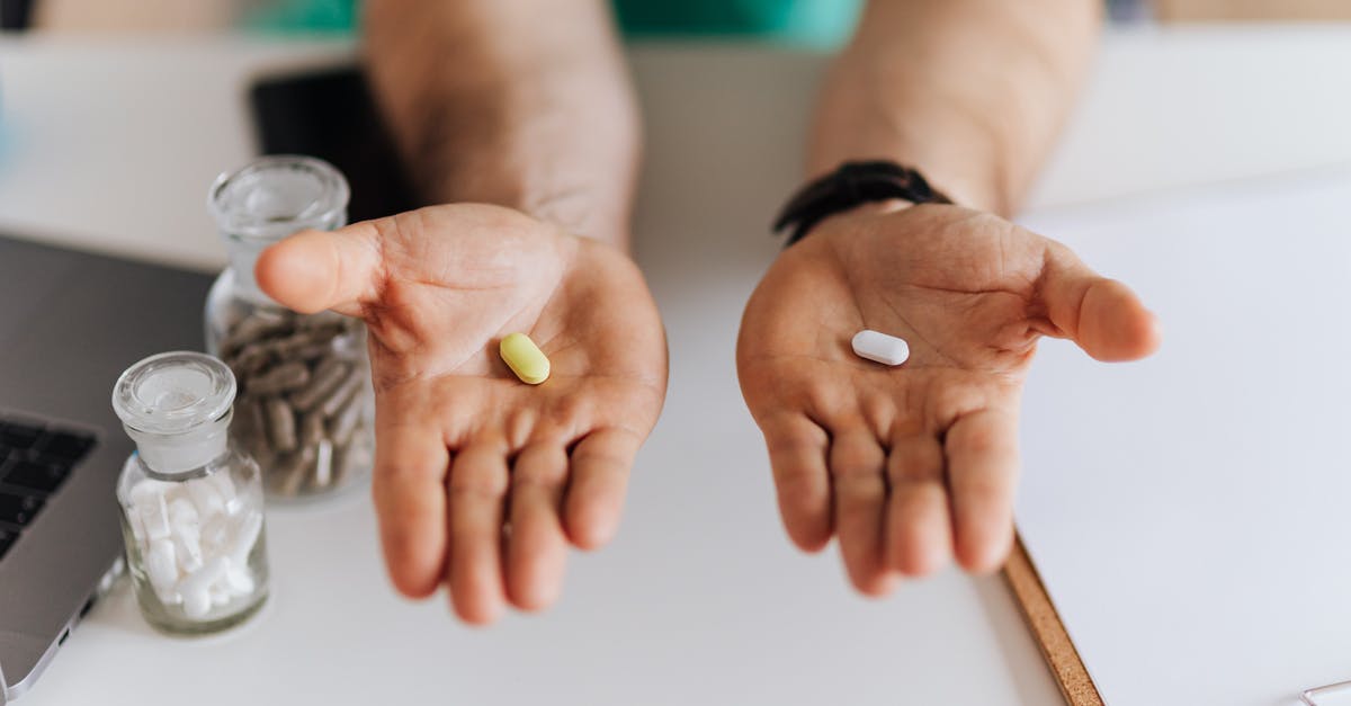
What's the camera depth reading for the black watch (cm)? Leave out the unit.

65.7

What's the camera depth reading for the glass jar at (284, 342) (cm)? Leave out the unit.

59.5

What's the camera depth reading for the jar lid at (278, 197) (cm)? Leave out the unit.

59.5

What's the camera depth reading for the surface at (1210, 532) (cm)? Leave out the unit.

60.4

What's the camera depth reading for the surface at (403, 491) (cm)? Leave out the unit.

51.3

What's the camera depth reading for the surface at (113, 57) (cm)? Leave out the unit.

81.0

Checking: how far is the jar lid at (278, 197) from the black watch at (852, 194) (cm)? Leave out the unit.

20.0

Depth estimate for the surface at (320, 114), please. Give it in cm. Leave out the unit.

77.0

